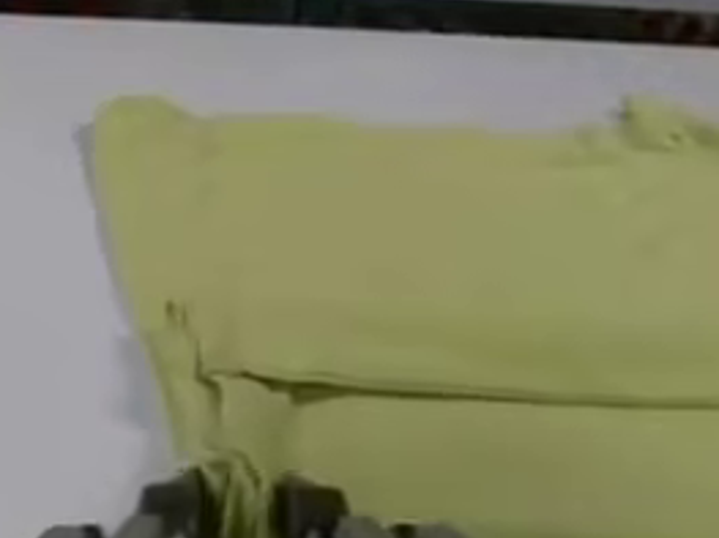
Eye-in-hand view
[request] The point at [258, 301] and the point at [42, 75]: distance? I need it in centimeters. Answer in JSON.
[reply] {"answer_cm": 21.9}
[request] Please give distance of the point at [124, 124] from the point at [712, 506]. I need it in centimeters. Answer in JSON.
[reply] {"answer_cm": 27.4}
[request] Please report the distance between the lens and the point at [258, 301]. I need it in centimeters. Answer in JSON.
[reply] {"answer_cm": 31.1}
[request] how much further is the point at [42, 75] than the point at [559, 391] from the cam
I need it in centimeters. Answer in JSON.
[reply] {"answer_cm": 15.2}
[request] Under 130 centimeters from the camera, the point at [375, 55]? Answer in JSON.
[reply] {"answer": true}
[request] Tell me the distance from the viewpoint to the point at [712, 506]. I need it in centimeters. Answer in JSON.
[reply] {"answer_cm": 26.9}
[request] Distance of the point at [124, 124] from the lens? I need it in centimeters. Answer in JSON.
[reply] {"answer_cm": 40.0}
